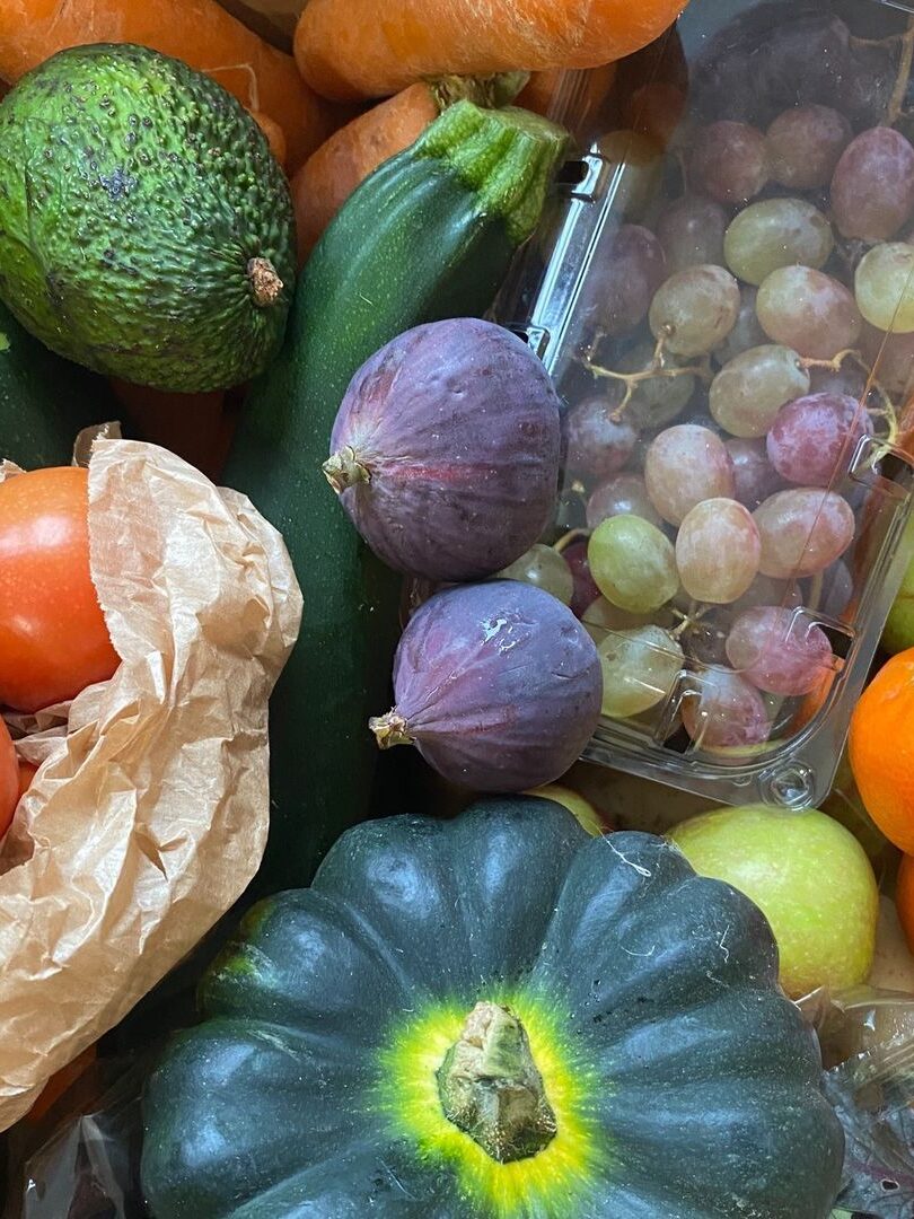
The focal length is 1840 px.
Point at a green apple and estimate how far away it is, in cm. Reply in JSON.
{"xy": [794, 887], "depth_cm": 40.0}
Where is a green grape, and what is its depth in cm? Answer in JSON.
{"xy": [776, 239], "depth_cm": 40.6}
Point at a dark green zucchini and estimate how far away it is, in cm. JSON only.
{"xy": [298, 400], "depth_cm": 40.4}
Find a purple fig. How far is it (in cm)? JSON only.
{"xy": [448, 450], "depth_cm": 35.4}
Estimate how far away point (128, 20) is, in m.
0.410
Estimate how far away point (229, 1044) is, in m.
0.343
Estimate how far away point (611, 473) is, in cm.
41.0
